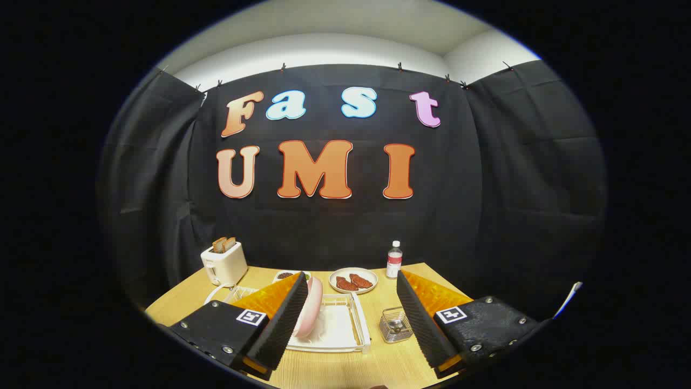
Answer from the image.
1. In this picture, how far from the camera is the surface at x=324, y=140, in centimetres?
76.8 cm, roughly.
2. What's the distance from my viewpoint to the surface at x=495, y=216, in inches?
27.1 in.
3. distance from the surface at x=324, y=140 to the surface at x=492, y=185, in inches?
It comes to 35.5 in.
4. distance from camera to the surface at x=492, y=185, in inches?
28.0 in or so.
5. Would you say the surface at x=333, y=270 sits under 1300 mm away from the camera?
yes
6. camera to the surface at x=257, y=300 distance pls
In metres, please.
The depth is 0.087 m.
